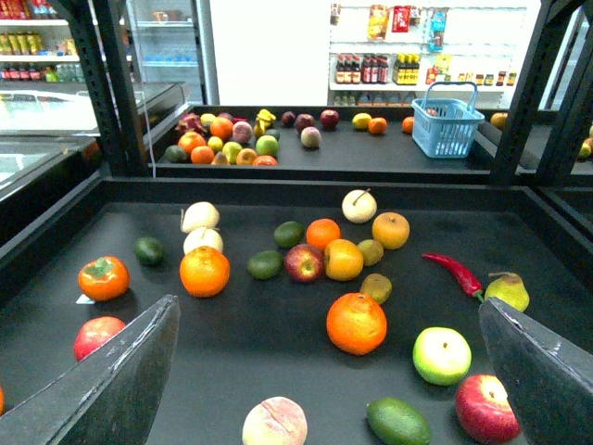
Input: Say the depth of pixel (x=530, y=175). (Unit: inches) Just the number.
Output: 45.0
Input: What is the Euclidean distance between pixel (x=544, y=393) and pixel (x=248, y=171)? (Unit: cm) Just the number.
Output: 111.6
